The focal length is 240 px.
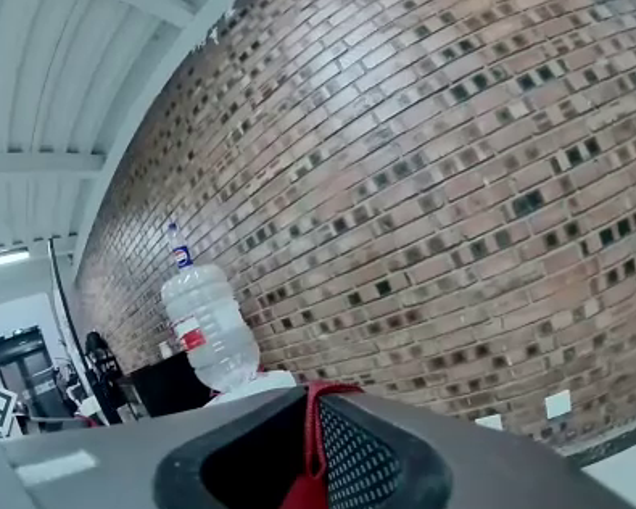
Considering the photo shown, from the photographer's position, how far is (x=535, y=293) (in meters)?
0.560

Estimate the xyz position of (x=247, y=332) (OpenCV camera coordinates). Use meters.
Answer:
(-0.250, 0.274, 0.812)

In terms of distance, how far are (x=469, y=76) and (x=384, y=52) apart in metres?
0.274

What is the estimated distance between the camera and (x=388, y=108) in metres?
0.675

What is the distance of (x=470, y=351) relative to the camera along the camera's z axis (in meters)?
0.658

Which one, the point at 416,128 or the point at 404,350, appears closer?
the point at 416,128

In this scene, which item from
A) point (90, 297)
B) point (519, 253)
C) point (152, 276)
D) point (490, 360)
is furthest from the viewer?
point (90, 297)

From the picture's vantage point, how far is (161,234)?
1.272 meters

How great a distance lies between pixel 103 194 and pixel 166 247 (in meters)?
1.147

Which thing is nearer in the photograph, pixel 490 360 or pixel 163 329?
pixel 490 360

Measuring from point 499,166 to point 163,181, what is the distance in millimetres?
1511

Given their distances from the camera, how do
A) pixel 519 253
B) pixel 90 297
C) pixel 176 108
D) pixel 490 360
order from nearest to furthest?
pixel 519 253, pixel 490 360, pixel 176 108, pixel 90 297

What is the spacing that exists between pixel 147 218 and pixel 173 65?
0.926 meters

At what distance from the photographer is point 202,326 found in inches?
28.16

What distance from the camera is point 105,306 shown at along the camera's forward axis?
2000mm

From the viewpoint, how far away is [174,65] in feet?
3.533

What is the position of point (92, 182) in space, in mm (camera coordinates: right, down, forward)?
(-2123, -711, 1776)

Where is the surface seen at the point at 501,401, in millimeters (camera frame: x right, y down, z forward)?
(616, 481, 619)

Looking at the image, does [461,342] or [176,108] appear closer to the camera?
[461,342]

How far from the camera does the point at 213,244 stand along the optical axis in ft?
3.533

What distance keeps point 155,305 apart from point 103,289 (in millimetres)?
1154

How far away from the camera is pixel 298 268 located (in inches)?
35.00

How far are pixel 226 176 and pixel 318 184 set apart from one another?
0.441 metres
